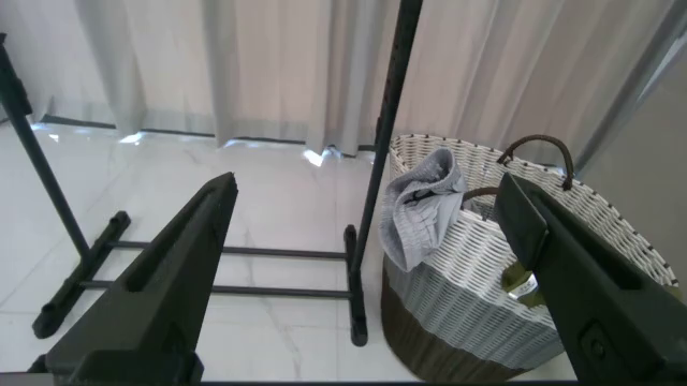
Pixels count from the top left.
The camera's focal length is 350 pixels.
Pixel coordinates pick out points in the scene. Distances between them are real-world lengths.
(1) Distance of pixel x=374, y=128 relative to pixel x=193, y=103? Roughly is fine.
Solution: around 78 centimeters
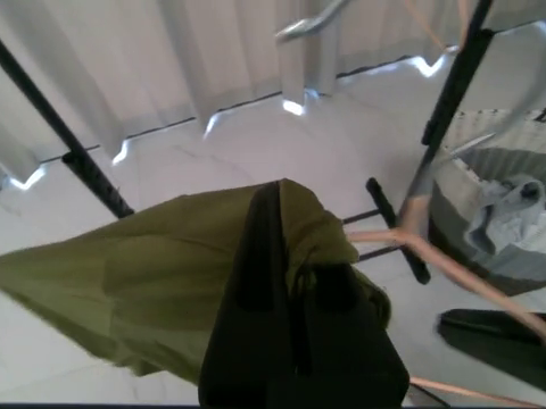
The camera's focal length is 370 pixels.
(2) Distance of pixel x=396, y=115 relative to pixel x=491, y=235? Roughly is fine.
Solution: around 87 centimeters
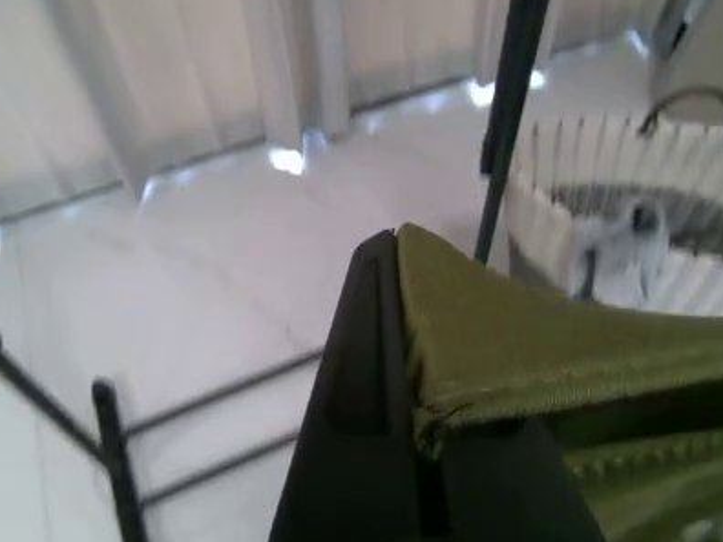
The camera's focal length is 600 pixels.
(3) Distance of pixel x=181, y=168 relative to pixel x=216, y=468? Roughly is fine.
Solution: around 81 centimeters
